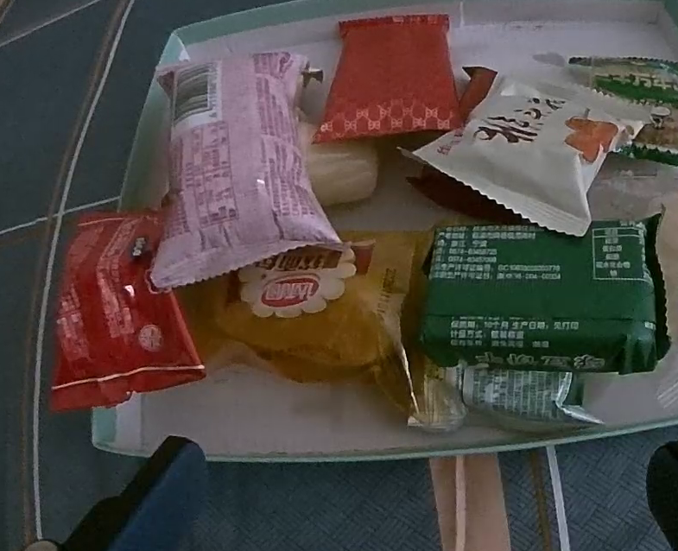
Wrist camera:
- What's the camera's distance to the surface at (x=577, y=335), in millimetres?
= 134
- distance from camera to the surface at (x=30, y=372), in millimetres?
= 241
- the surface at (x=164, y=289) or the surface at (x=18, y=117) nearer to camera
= surface at (x=164, y=289)
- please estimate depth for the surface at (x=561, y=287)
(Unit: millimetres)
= 141
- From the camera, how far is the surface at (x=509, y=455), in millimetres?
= 178
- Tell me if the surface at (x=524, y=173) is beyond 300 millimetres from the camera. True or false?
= False
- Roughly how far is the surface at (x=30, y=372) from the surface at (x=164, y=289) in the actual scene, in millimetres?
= 131
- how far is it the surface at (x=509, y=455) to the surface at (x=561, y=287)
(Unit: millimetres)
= 73
